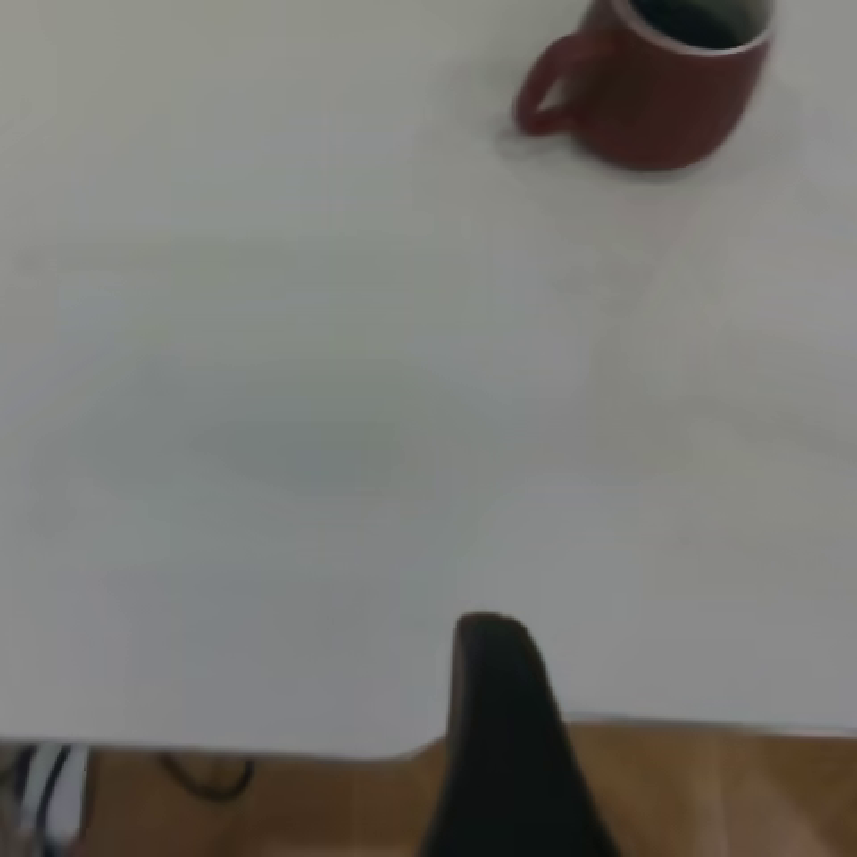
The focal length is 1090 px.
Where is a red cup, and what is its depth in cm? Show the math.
Pixel: (652, 99)
Edge pixels: (524, 84), (756, 84)
Size in pixels = 756 - 524 = 232 px
Actual size ≈ 10.9 cm
Depth = focal length · actual size / size in pixels = 1090 · 10.9 / 232 = 51.2 cm
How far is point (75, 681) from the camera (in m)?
0.483
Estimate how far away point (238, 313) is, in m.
0.554
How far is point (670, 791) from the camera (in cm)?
146.6
